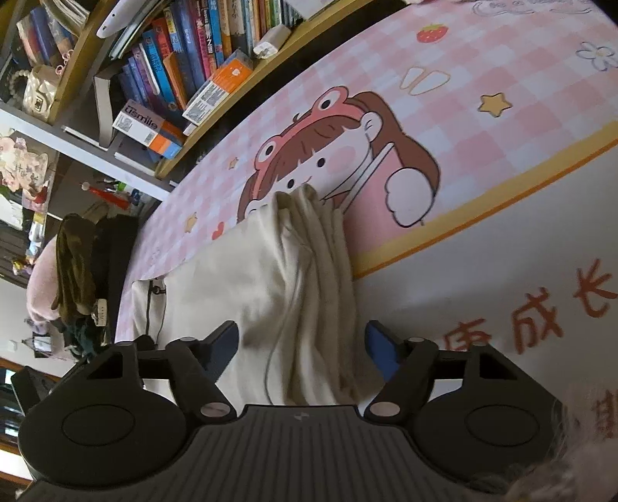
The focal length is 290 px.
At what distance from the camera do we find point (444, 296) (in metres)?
0.14

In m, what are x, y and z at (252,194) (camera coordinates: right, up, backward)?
(-0.054, 0.069, -0.312)

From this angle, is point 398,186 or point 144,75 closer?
point 398,186

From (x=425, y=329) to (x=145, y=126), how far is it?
52.6cm

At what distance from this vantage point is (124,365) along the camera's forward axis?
0.07 metres

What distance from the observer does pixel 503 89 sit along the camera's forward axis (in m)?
0.14

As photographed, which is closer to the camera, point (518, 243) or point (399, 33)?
point (518, 243)

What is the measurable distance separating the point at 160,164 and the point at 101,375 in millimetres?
618

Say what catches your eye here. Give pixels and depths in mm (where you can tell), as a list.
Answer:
- chair (117, 260): 622 mm
- cartoon girl (347, 154): 229 mm
- garment (270, 278)
- strawberry (432, 32): 208 mm

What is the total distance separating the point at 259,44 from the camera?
13.78 inches

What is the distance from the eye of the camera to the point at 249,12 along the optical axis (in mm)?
332

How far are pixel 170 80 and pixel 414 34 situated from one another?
16.63 inches

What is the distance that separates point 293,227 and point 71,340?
932mm

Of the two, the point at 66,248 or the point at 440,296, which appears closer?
the point at 440,296

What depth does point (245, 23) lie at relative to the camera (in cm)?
35.0

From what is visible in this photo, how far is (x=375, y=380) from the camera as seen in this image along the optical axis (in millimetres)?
145

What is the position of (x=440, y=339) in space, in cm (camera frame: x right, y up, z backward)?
(7.2, -4.3, -13.2)

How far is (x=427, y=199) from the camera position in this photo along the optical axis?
16.5cm
